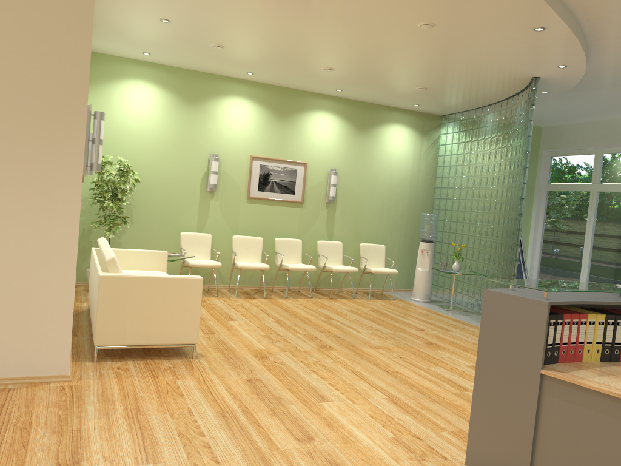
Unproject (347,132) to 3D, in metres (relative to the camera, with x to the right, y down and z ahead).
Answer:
(0.64, -1.74, 9.33)

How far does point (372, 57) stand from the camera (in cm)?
663

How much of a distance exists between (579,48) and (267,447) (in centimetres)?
504

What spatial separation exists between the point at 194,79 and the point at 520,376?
678 centimetres

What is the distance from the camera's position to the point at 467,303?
8942 mm

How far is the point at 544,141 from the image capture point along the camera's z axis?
1103cm

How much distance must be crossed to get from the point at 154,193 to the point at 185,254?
3.59ft

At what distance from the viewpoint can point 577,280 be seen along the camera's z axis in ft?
33.7

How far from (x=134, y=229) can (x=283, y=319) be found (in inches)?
112

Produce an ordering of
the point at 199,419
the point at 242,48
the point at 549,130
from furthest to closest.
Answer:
1. the point at 549,130
2. the point at 242,48
3. the point at 199,419

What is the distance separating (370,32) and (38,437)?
15.6 ft

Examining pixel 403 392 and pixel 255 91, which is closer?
pixel 403 392

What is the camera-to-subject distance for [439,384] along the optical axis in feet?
15.6

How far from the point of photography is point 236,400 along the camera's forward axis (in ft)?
12.9

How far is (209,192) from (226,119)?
1.17 metres

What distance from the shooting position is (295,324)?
6.56 meters

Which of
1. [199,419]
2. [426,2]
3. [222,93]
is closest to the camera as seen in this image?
[199,419]

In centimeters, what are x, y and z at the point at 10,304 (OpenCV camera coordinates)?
(-214, 51, 383)

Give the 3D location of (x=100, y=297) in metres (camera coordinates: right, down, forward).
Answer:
(-1.74, 0.54, 4.47)

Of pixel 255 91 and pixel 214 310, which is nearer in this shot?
pixel 214 310

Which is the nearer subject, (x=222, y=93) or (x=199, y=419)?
(x=199, y=419)

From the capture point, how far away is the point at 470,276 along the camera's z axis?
8.92 m

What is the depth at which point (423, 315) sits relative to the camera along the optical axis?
791 centimetres
